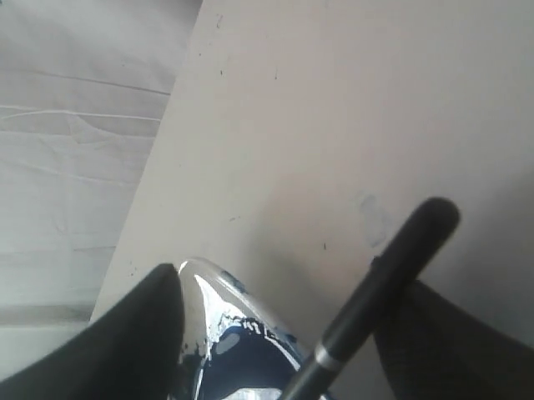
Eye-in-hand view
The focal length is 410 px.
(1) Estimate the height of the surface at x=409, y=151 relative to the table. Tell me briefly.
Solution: Its height is 0 millimetres.
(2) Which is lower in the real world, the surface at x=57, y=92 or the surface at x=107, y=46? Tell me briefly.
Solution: It's the surface at x=107, y=46.
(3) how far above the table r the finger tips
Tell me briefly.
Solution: The drop is 44 millimetres.
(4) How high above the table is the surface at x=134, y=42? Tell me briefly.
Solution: It's 19 millimetres up.
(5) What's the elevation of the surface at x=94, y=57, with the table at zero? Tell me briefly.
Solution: It's 53 millimetres up.
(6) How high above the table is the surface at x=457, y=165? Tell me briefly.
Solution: It's 0 millimetres up.
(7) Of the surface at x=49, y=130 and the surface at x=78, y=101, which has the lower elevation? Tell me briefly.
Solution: The surface at x=78, y=101 is lower.
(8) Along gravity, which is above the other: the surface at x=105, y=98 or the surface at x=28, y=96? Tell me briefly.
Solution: The surface at x=28, y=96 is higher.
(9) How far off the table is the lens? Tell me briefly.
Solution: It's 105 millimetres up.
